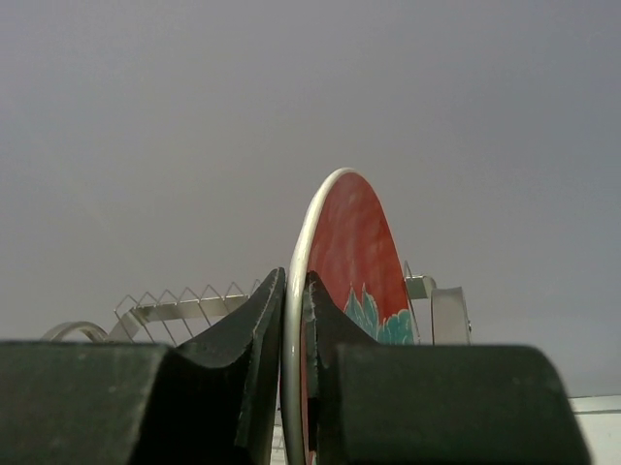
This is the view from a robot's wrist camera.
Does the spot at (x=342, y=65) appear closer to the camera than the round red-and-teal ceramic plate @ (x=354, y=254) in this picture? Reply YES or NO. NO
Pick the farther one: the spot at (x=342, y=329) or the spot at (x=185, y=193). The spot at (x=185, y=193)
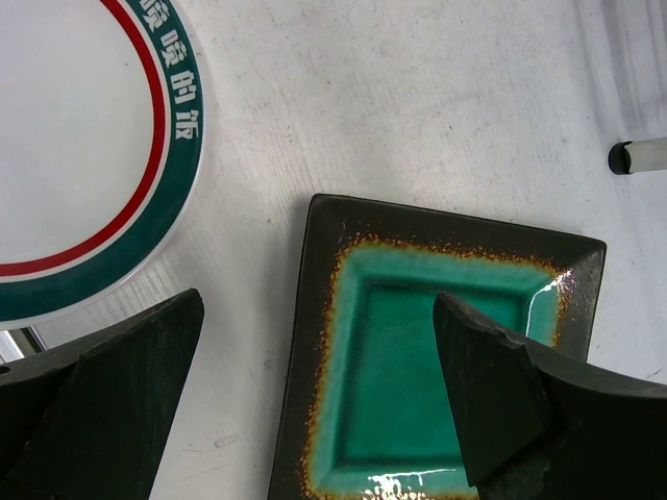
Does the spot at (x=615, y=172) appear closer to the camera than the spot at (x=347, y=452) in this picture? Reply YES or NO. NO
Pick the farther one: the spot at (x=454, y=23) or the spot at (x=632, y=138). The spot at (x=632, y=138)
